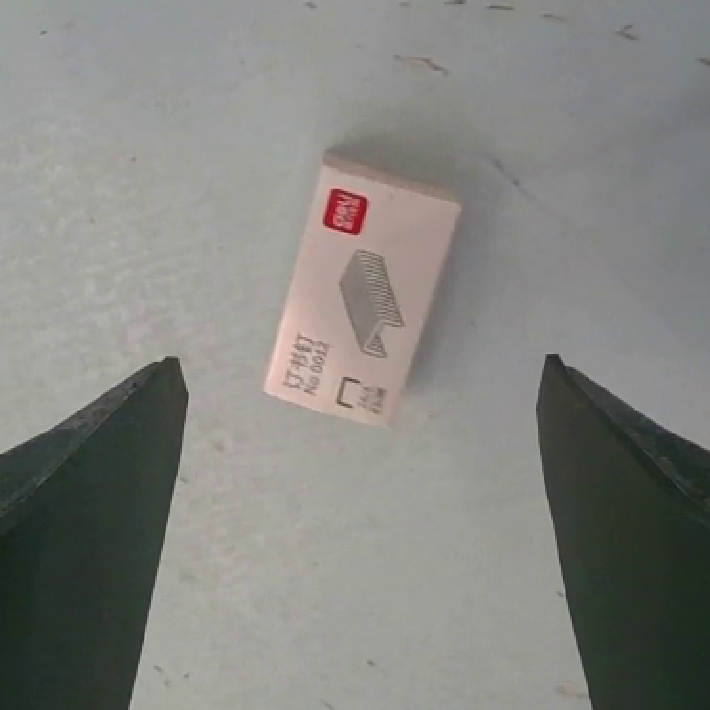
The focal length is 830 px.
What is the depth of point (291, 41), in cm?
18.0
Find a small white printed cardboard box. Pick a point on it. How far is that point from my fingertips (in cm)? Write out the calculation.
Where the fingertips would meet: pixel (357, 379), depth ~ 14.9 cm
Small white printed cardboard box: pixel (379, 226), depth ~ 17.2 cm
Ahead = object depth - fingertip depth = 17.2 - 14.9 = 2.3 cm
Right of the fingertips ~ 0.4 cm
Down from the fingertips ~ -2.9 cm
Straight-line distance = sqrt(ahead**2 + right**2 + down**2) = sqrt(2.3**2 + 0.4**2 + (-2.9)**2) = 3.7 cm
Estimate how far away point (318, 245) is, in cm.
17.5
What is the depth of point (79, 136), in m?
0.192
